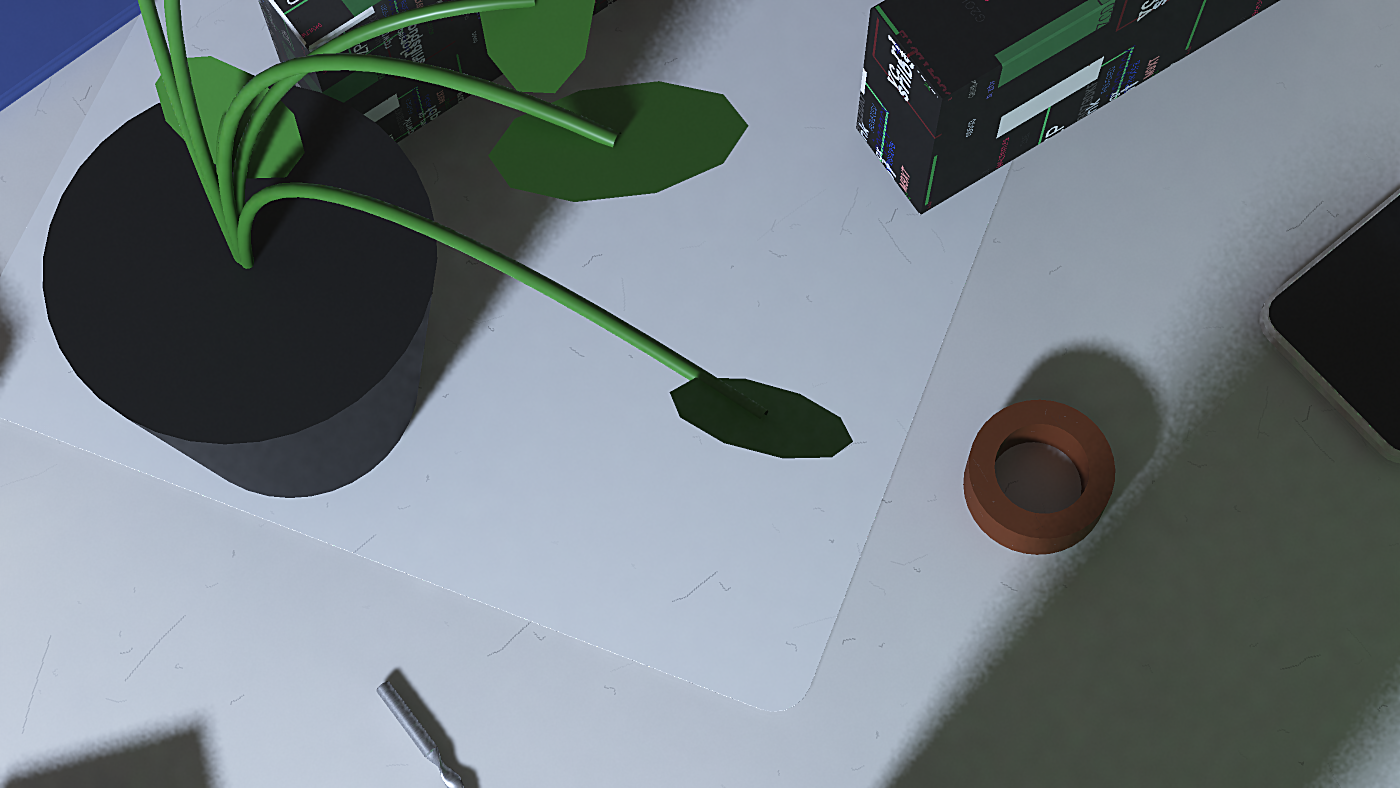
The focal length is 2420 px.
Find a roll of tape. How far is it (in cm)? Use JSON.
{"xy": [1055, 433], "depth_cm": 83.1}
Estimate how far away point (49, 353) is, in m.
0.86
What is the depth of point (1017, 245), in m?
0.87
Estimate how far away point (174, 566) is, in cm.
82.9
